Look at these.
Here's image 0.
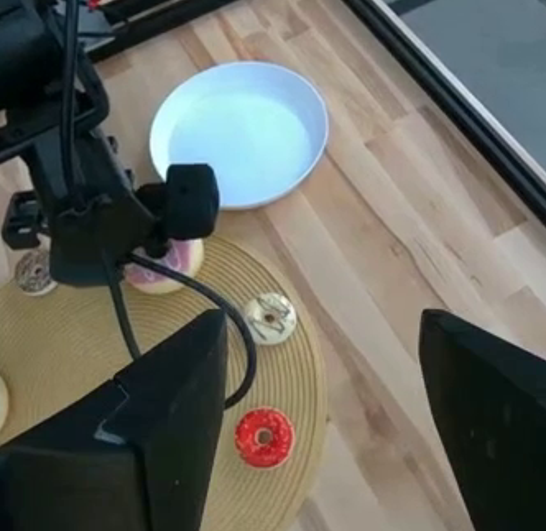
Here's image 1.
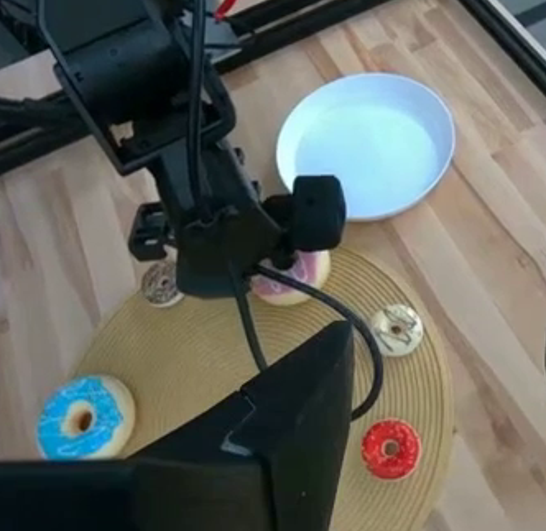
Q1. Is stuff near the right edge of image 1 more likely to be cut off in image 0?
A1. no

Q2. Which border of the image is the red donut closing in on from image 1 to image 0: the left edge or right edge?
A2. left edge

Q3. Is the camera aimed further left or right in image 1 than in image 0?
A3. left

